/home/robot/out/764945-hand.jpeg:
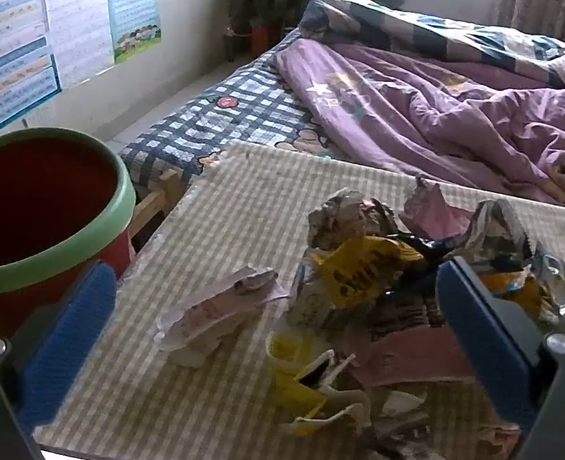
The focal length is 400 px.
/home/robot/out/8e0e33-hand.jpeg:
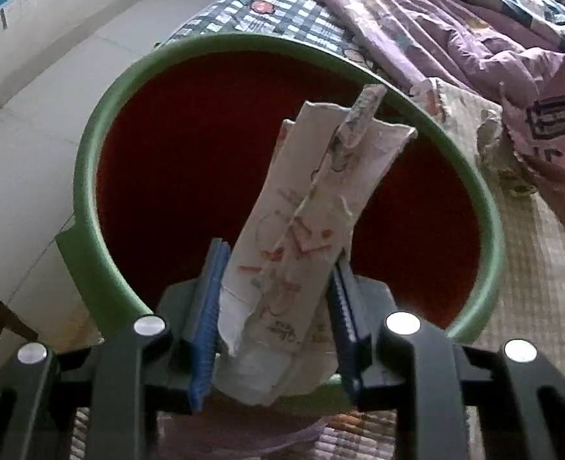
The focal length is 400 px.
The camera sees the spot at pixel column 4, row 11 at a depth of 0.978 m.
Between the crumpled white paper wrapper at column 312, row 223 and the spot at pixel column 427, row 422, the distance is 0.062 m.
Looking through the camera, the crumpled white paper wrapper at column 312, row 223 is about 0.106 m away.
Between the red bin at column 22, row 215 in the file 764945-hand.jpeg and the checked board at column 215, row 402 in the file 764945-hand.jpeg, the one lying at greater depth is the red bin.
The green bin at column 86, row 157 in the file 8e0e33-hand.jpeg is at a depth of 0.170 m.
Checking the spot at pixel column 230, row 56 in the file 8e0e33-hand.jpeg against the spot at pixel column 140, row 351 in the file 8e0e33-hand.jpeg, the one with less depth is the spot at pixel column 140, row 351 in the file 8e0e33-hand.jpeg.
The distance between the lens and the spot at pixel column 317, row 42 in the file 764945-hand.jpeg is 1.601 m.
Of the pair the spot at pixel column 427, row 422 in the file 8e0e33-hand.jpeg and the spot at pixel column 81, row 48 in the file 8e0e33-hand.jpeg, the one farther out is the spot at pixel column 81, row 48 in the file 8e0e33-hand.jpeg.
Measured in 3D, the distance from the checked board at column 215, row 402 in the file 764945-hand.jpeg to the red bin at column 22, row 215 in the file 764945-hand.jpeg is 0.355 m.
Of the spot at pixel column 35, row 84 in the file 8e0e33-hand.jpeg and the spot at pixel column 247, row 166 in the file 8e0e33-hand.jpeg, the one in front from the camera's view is the spot at pixel column 247, row 166 in the file 8e0e33-hand.jpeg.
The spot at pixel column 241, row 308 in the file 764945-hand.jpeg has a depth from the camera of 0.307 m.
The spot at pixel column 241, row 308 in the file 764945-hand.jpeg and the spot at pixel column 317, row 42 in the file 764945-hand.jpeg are 1.574 m apart.
